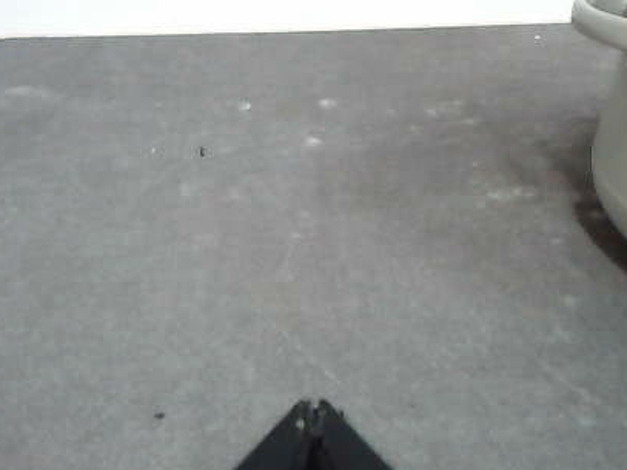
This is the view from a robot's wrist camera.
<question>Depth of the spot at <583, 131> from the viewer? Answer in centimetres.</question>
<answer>50.6</answer>
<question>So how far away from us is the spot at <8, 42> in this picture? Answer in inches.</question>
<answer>27.4</answer>
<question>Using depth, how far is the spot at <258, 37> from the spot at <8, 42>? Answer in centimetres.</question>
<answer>24.1</answer>
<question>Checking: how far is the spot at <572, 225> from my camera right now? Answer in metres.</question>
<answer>0.397</answer>
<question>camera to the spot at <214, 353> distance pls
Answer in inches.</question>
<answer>12.1</answer>
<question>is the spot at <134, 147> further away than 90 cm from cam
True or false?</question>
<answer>False.</answer>
